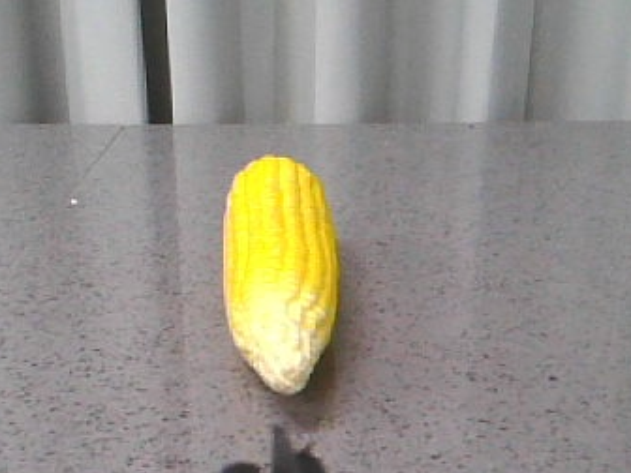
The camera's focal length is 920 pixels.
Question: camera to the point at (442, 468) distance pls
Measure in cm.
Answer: Maybe 29 cm.

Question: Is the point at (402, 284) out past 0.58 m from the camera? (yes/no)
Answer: no

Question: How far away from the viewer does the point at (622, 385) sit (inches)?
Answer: I'd say 13 in.

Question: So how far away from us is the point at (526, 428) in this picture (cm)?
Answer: 31 cm from the camera.

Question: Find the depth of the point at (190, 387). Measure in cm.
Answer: About 34 cm from the camera.

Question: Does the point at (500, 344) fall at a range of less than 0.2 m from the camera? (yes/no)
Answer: no

